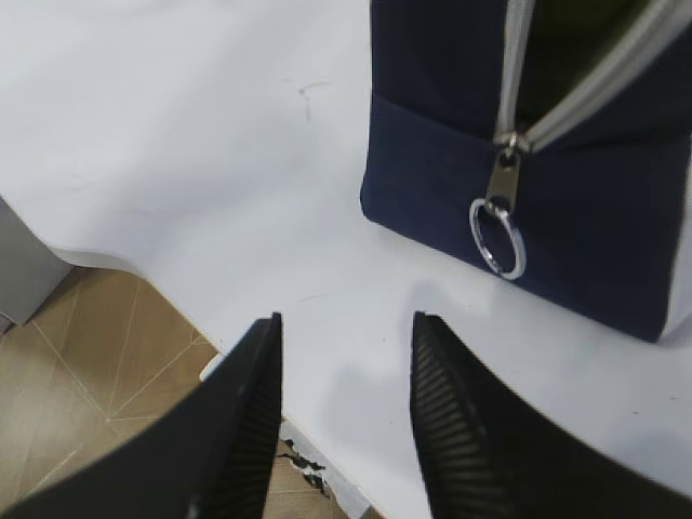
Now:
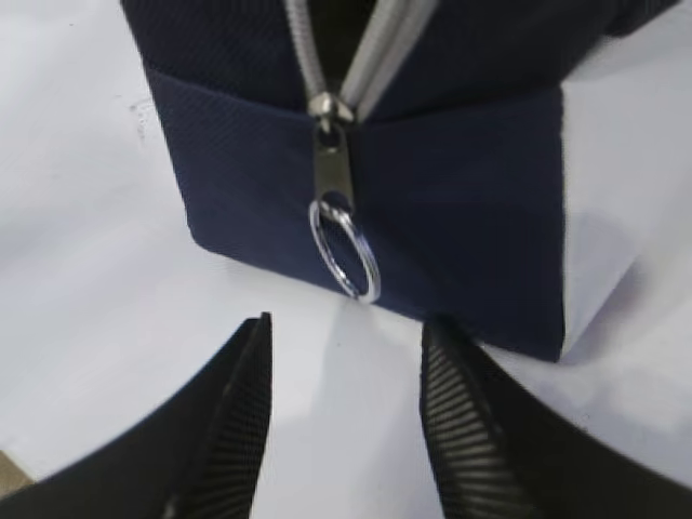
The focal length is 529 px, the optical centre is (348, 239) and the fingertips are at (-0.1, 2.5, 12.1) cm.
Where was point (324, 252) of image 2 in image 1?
[476, 236]
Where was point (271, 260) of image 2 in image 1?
[422, 233]
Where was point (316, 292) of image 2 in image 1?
[454, 262]
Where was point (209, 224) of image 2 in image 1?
[378, 201]
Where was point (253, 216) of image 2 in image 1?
[417, 202]
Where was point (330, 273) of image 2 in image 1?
[479, 252]
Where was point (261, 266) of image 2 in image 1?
[410, 237]
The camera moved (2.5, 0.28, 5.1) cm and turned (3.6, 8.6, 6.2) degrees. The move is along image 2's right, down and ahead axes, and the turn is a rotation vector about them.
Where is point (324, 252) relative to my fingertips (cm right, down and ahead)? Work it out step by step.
Same point in image 1: (476, 236)
Lens distortion: small
With the camera's turn undone = (476, 236) rotated by (-3.6, -8.6, -6.2) degrees = (395, 260)
Disparity in x = 395 - 324 = 71 px
Pixels from centre = 395 - 348 = 47 px
Depth = (focal length · move right - pixels from centre · move ahead) / disparity = (529 · 2.5 - 47 · 5.1) / 71 = (1322.5 - 239.7) / 71 = 1082.8 / 71 = 15.3 cm
Right of the camera = (x - centre x) · depth / focal length = (324 - 348) · 15.3 / 529 = -0.7 cm
Down from the camera = (y - centre y) · depth / focal length = (252 - 239) · 15.3 / 529 = 0.4 cm
Offset = (right, down, depth) - fingertips = (-0.7, 0.4, 15.3) - (-0.1, 2.5, 12.1) = (-0.6, -2.1, 3.2) cm
Between the fingers? no
